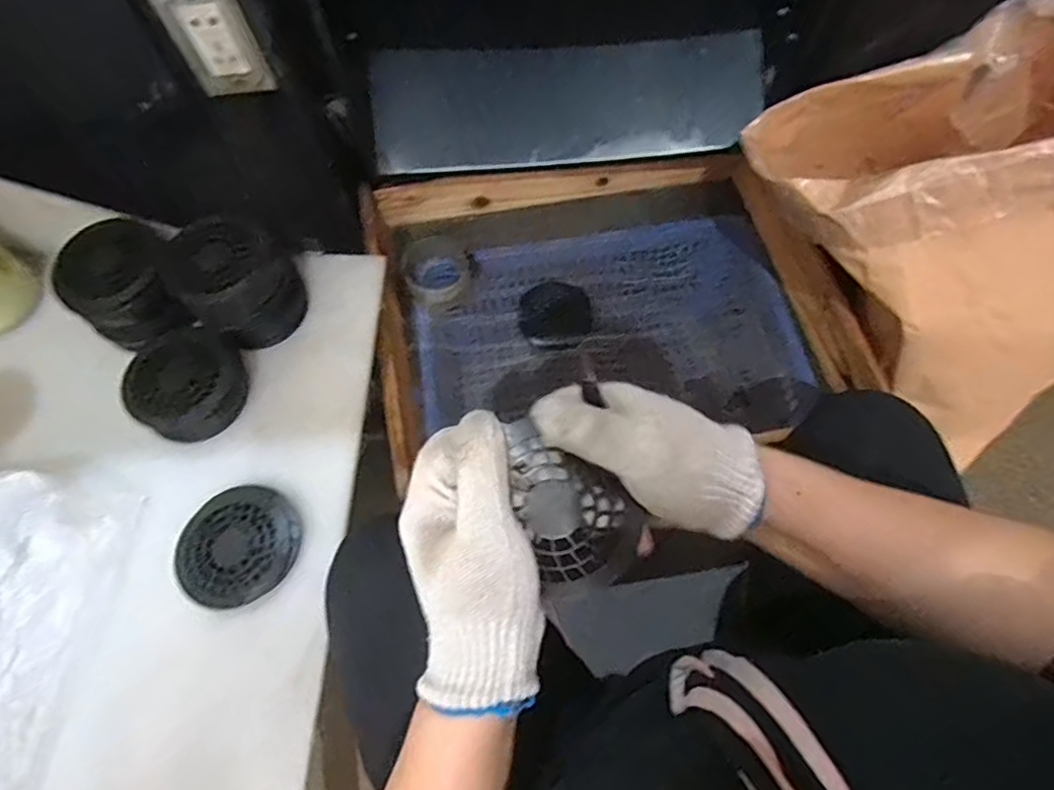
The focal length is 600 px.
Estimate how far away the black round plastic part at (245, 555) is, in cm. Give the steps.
Edges: (175, 548), (300, 548)
Physical size ≈ 11.1 cm
Apparent size = 300 − 175 = 125 px
Depth = focal length × physical size / apparent size = 600 × 11.1 / 125 = 53.3 cm
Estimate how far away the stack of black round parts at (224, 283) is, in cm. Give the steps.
Edges: (181, 229), (292, 334)
Physical size ≈ 15.2 cm
Apparent size = √((292 − 181)² + (334 − 229)²) = 153 px
Depth = focal length × physical size / apparent size = 600 × 15.2 / 153 = 59.6 cm
